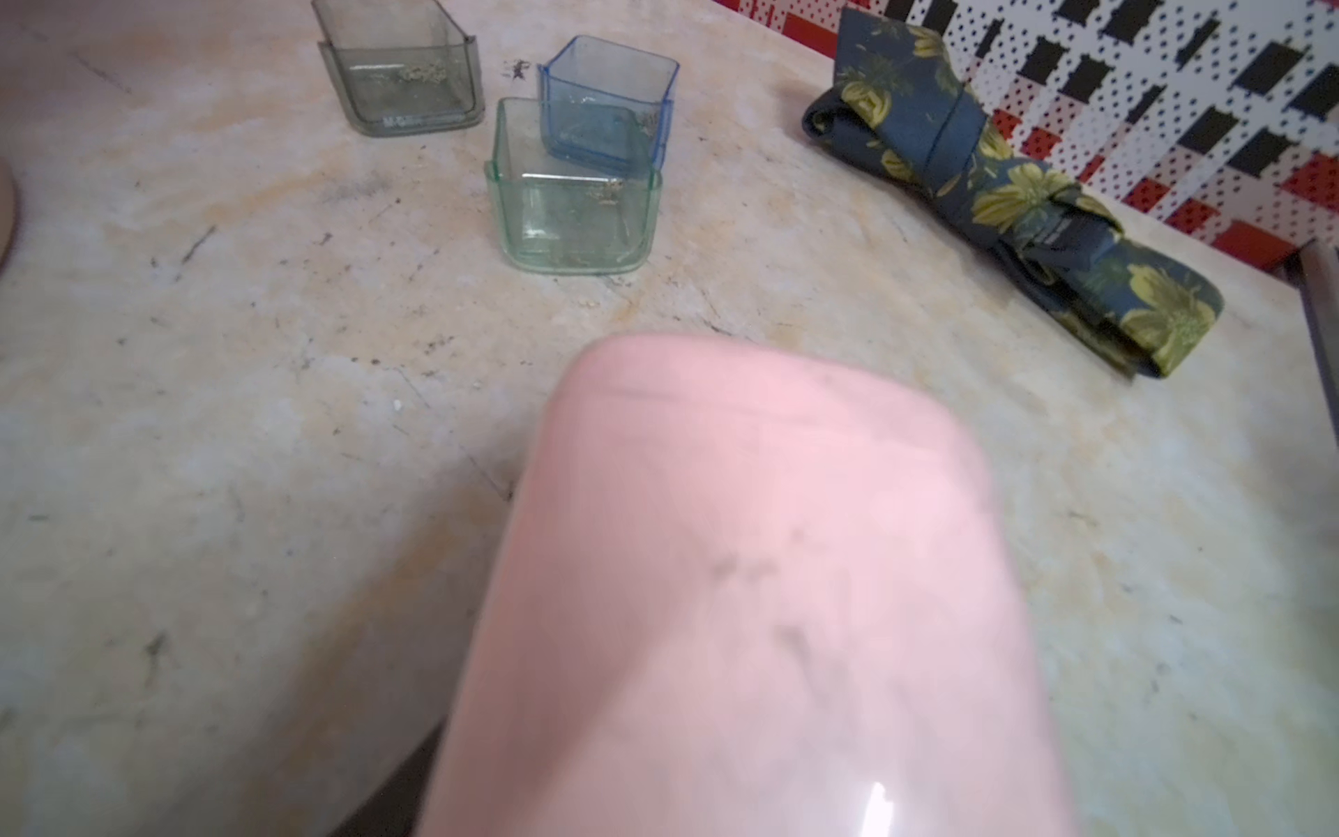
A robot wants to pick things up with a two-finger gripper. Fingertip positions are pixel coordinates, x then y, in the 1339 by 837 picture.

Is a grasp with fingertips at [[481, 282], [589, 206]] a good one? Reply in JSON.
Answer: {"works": true}

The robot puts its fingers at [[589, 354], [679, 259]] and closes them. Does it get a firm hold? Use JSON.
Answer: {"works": false, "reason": "slips"}

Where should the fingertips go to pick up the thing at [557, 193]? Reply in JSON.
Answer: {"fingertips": [[471, 239], [674, 249]]}

